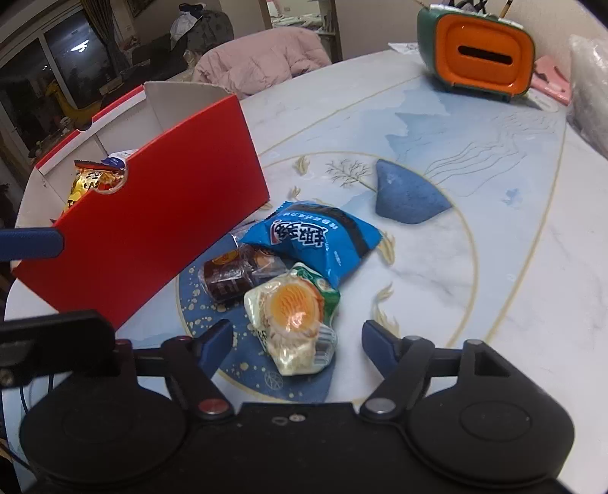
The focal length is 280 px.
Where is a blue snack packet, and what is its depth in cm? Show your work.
Position in the image: (323, 237)
Edge pixels: (270, 215), (361, 260)
Apparent size = sqrt((361 - 270)^2 + (260 - 215)^2) = 102 px
Actual size: about 7.0 cm
Depth = focal length * actual size / apparent size = 280 * 7.0 / 102 = 19.2 cm
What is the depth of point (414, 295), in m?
0.180
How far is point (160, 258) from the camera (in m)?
0.205
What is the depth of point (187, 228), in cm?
21.0
